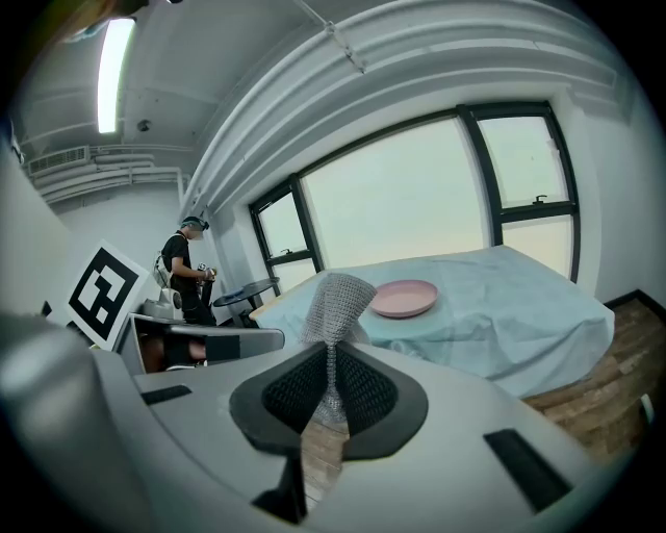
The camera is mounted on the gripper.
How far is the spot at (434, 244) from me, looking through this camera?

I'd say 1.15 m.

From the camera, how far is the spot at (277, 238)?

2.06 m, roughly.

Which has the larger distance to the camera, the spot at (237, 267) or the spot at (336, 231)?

The spot at (237, 267) is further away.

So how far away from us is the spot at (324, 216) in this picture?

That's 1.60 m.

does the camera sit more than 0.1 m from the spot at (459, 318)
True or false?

True

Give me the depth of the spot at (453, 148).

Close to 0.85 m.

